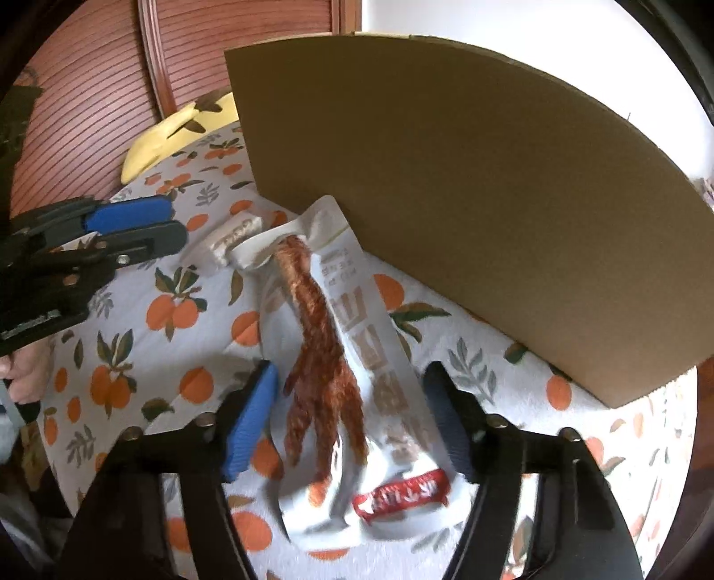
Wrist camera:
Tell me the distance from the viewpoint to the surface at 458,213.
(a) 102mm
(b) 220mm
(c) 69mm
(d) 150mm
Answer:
(a)
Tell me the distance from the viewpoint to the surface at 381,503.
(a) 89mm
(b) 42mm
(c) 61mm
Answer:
(a)
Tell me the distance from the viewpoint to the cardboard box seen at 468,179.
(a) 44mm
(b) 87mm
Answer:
(b)
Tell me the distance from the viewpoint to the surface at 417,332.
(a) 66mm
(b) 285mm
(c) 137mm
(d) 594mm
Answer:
(c)
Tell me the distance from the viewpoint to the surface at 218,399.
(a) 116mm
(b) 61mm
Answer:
(a)
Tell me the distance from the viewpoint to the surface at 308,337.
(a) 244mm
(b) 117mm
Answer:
(b)
